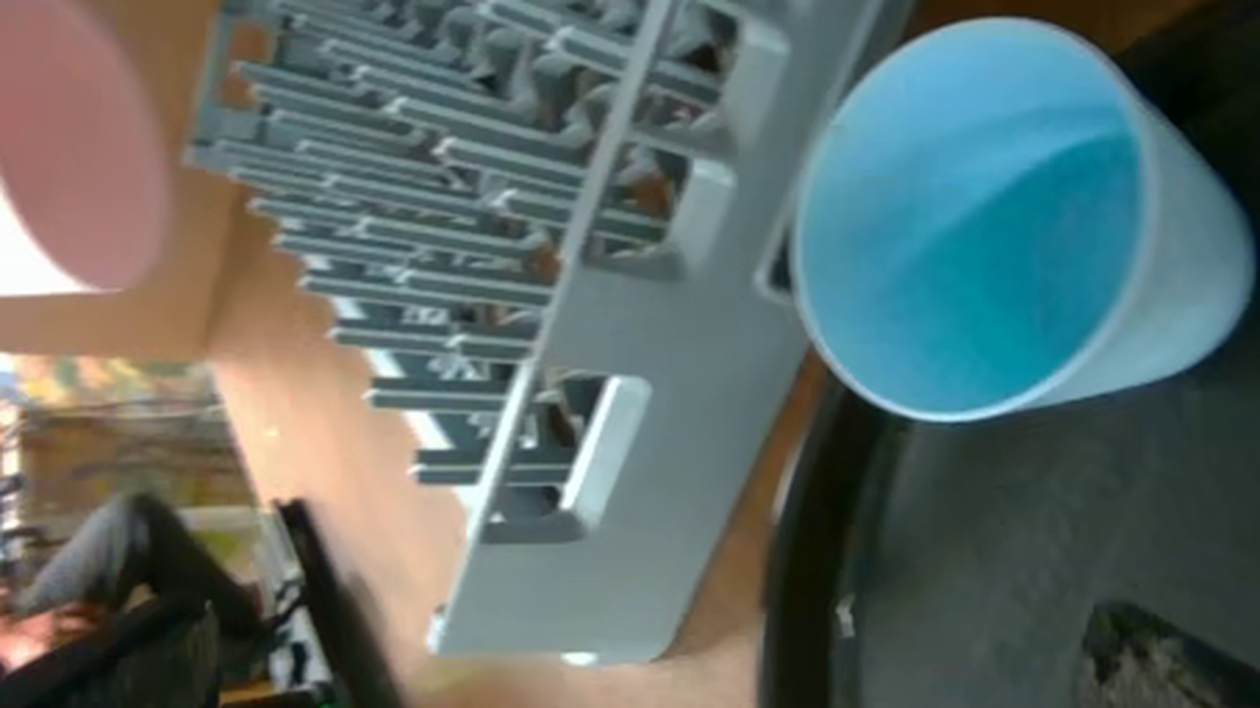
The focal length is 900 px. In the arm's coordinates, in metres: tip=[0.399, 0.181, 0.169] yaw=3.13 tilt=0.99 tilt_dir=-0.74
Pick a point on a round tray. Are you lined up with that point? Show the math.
Round tray: at (1250, 495)
Where the gripper would land if lowered straight down: (1208, 547)
Gap right in the picture ≈ 0.010 m
Gap up in the picture ≈ 0.012 m
Picture right, in the arm's axes = (cos(yaw), sin(yaw)) = (cos(3.13), sin(3.13)) = (-1.000, 0.012)
Picture up, in the arm's axes = (-sin(yaw), cos(yaw)) = (-0.012, -1.000)
Move = gap right * picture right + gap up * picture up = 0.010 * (-1.000, 0.012) + 0.012 * (-0.012, -1.000) = (-0.010, -0.012) m
Goal = tip + move = (0.399, 0.181) + (-0.010, -0.012) = (0.389, 0.169) m
Length of the move = sqrt((-0.010)^2 + (-0.012)^2) = 0.016 m
Lined up (within 0.02 m)? 0.016 < 0.02, so yes
